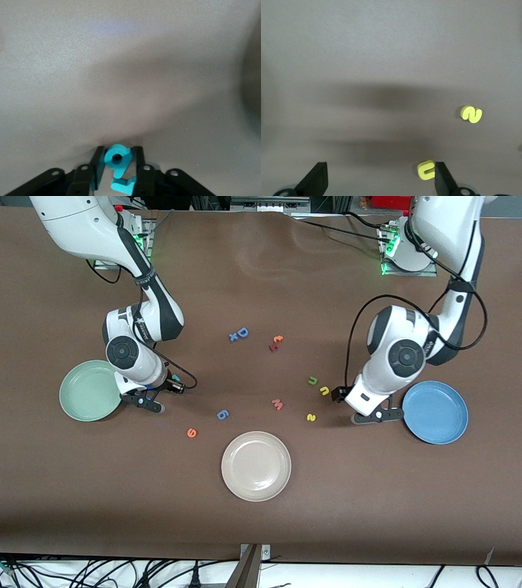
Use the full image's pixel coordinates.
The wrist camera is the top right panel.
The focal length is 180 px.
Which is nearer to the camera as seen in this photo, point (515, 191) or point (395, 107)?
point (395, 107)

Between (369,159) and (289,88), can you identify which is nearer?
(289,88)

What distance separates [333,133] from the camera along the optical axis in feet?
0.777

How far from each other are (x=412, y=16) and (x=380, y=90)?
0.096m

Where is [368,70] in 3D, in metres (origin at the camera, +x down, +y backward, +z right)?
(-0.033, -0.222, -0.028)

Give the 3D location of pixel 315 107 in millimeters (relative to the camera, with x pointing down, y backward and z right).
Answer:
(12, -230, -95)

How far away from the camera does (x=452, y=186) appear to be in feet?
0.374

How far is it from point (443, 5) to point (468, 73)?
0.086m

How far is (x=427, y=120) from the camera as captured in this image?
23.7 centimetres

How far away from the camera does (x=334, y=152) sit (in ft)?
0.794

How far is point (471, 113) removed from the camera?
23.0cm

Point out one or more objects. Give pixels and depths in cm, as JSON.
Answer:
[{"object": "yellow arch letter", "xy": [426, 170], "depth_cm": 24.5}]

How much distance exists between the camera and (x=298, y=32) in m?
0.212

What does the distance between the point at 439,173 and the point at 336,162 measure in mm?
161

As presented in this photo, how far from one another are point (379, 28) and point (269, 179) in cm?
24.7

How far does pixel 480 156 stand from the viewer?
250 millimetres

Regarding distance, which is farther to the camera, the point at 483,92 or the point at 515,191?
the point at 515,191

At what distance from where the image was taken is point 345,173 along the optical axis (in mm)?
248
